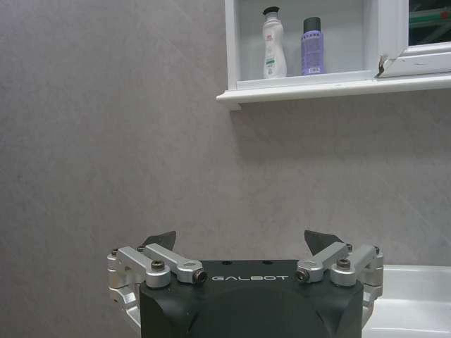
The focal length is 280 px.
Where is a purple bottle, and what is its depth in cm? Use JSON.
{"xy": [311, 47], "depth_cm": 55.3}
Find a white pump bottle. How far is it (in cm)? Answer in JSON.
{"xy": [273, 42], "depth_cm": 55.8}
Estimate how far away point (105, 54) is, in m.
0.728
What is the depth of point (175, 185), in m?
0.714
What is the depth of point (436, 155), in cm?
58.5
